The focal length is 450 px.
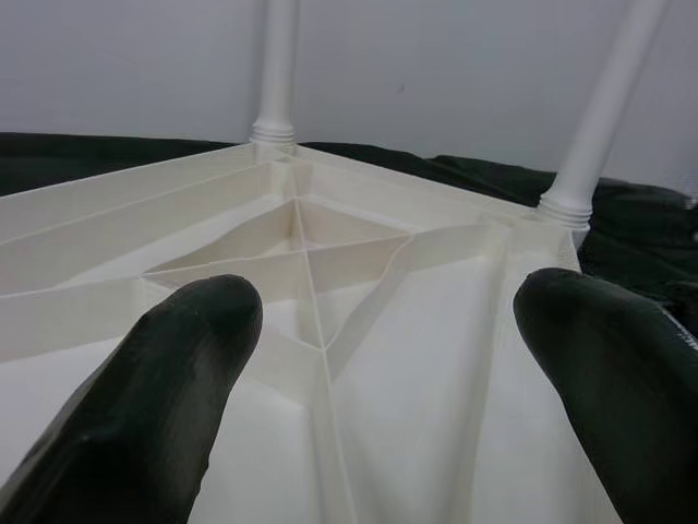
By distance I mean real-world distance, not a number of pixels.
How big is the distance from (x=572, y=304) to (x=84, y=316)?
8.27 inches

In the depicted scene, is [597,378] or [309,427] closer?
[597,378]

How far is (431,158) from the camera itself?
0.666 metres

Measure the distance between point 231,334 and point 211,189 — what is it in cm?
32.2

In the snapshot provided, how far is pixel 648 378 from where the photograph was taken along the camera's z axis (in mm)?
66

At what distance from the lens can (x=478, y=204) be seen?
0.408 m

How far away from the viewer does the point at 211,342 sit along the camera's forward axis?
0.252ft

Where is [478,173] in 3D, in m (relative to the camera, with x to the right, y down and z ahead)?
(0.189, -0.135, 0.670)

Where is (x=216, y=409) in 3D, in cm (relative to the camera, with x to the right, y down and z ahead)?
(-2.4, 2.6, 7.9)

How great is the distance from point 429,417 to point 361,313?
0.070 meters

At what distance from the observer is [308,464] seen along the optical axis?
0.168 metres

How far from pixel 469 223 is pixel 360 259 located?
0.153 meters

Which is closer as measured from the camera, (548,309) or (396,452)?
(548,309)

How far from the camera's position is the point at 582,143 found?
396 millimetres

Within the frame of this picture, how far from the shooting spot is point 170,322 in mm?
72

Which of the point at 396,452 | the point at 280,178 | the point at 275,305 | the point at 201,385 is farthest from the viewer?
the point at 280,178

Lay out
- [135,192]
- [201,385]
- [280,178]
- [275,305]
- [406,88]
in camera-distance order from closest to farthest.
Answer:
[201,385] → [275,305] → [135,192] → [280,178] → [406,88]

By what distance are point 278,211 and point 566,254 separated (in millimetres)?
231

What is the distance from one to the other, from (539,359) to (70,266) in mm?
269

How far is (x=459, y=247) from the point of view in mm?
367

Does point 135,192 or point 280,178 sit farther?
point 280,178

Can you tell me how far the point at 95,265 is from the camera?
0.921 feet

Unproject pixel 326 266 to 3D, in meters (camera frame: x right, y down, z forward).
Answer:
(-0.017, 0.003, 0.278)
